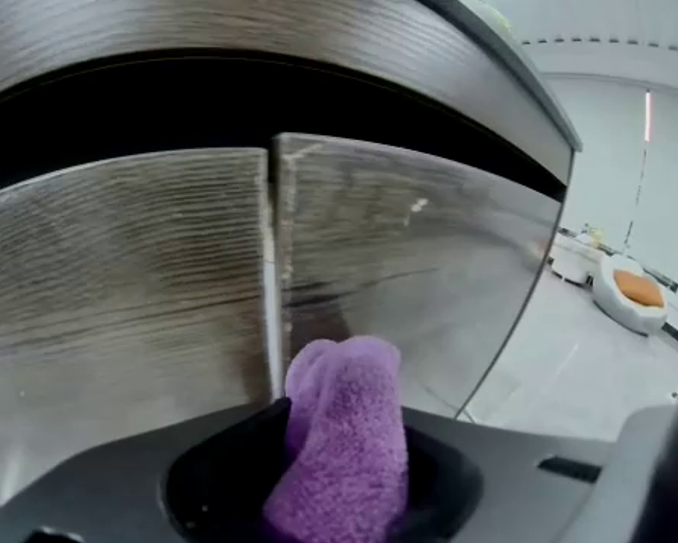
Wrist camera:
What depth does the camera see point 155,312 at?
roughly 69 mm

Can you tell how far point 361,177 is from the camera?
roughly 94 mm

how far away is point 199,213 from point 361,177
roughly 64 mm

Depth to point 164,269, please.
roughly 67 mm

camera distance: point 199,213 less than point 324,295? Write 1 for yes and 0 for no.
1

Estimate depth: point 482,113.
roughly 108 mm

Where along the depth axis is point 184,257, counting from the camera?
roughly 69 mm

